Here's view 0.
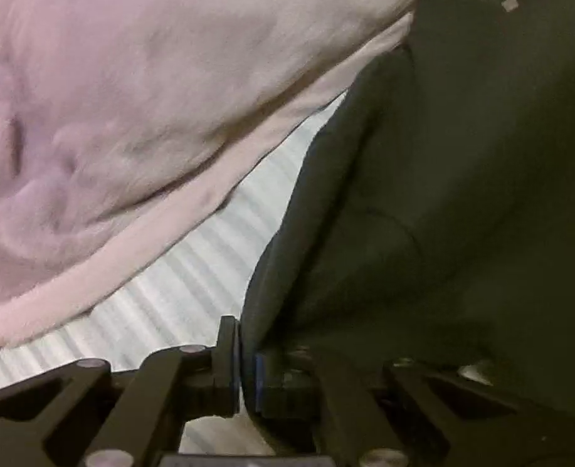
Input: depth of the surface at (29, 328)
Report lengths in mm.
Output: The depth is 224 mm.
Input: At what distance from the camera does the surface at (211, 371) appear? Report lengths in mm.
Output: 107 mm from the camera.
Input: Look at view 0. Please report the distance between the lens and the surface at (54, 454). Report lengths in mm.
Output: I'd say 62 mm.
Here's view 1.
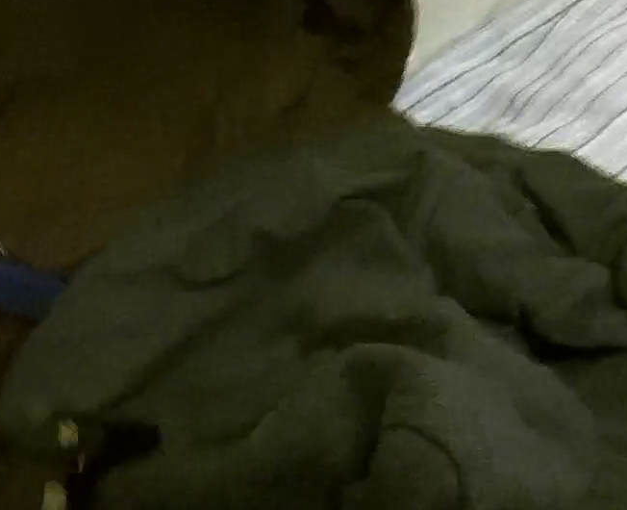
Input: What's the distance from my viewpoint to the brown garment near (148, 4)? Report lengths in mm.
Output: I'd say 287 mm.
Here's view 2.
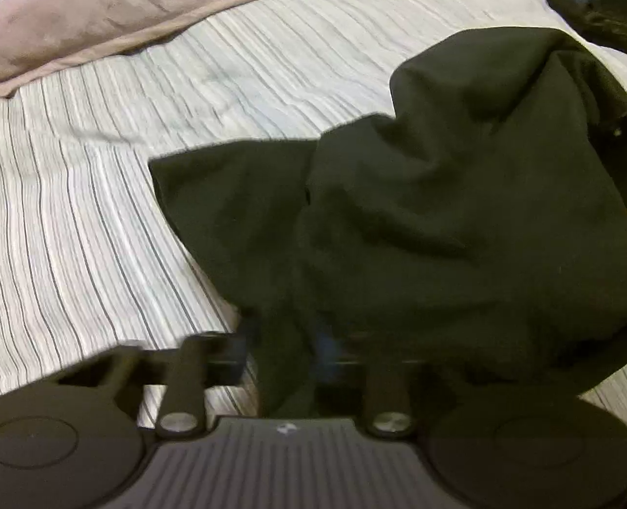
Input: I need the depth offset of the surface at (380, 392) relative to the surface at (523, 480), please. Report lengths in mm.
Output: It's 27 mm deeper.
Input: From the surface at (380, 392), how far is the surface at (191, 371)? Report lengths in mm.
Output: Approximately 43 mm.
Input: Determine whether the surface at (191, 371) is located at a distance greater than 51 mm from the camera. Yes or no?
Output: Yes.
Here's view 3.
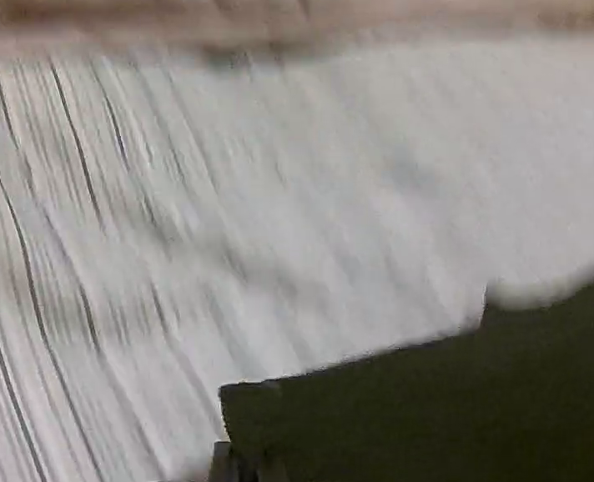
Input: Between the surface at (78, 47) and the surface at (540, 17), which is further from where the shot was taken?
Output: The more distant is the surface at (540, 17).
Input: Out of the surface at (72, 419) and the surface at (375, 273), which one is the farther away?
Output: The surface at (375, 273), it's more distant.
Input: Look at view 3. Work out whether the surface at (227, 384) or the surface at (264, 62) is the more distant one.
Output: That would be the surface at (264, 62).
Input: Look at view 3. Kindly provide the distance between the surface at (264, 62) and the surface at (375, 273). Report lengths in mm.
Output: About 148 mm.
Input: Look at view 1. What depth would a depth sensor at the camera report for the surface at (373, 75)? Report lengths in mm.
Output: The depth is 348 mm.
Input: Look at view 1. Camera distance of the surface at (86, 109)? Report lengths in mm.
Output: 284 mm.
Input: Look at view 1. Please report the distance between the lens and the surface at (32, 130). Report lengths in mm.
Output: Roughly 276 mm.
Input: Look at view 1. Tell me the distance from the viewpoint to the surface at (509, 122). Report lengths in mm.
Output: Roughly 303 mm.
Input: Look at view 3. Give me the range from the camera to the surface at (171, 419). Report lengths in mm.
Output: 219 mm.
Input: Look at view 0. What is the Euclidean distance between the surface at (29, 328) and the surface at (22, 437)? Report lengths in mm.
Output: About 191 mm apart.
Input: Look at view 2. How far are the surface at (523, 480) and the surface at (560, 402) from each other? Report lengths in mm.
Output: Estimated: 22 mm.
